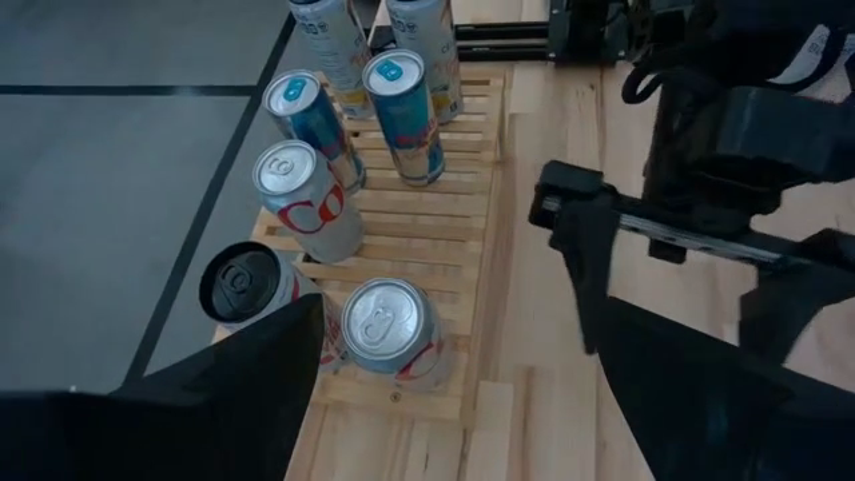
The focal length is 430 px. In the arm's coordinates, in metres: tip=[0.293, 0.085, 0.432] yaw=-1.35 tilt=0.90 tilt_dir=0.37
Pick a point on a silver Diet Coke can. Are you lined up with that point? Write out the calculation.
Silver Diet Coke can: pixel (254, 282)
Spot straight below the gripper: (518, 459)
Gap right in the picture ≈ -0.142 m
Gap up in the picture ≈ 0.076 m
Picture right, in the arm's axes = (cos(yaw), sin(yaw)) = (cos(-1.35), sin(-1.35)) = (0.219, -0.976)
Picture up, in the arm's axes = (-sin(yaw), cos(yaw)) = (0.976, 0.219)
Move = gap right × picture right + gap up × picture up = -0.142 × (0.219, -0.976) + 0.076 × (0.976, 0.219) = (0.043, 0.155) m
New position = tip + move = (0.293, 0.085) + (0.043, 0.155) = (0.336, 0.240) m
Distance to move = √(0.043² + 0.155²) = 0.161 m
Lined up (within 0.02 m)? 0.161 ≥ 0.02, so no
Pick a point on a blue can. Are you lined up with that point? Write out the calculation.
Blue can: pixel (298, 104)
Spot straight below the gripper: (518, 459)
Gap right in the picture ≈ -0.144 m
Gap up in the picture ≈ 0.243 m
Picture right, in the arm's axes = (cos(yaw), sin(yaw)) = (cos(-1.35), sin(-1.35)) = (0.219, -0.976)
Picture up, in the arm's axes = (-sin(yaw), cos(yaw)) = (0.976, 0.219)
Move = gap right × picture right + gap up × picture up = -0.144 × (0.219, -0.976) + 0.243 × (0.976, 0.219) = (0.206, 0.194) m
New position = tip + move = (0.293, 0.085) + (0.206, 0.194) = (0.499, 0.279) m
Distance to move = √(0.206² + 0.194²) = 0.283 m
Lined up (within 0.02 m)? 0.283 ≥ 0.02, so no
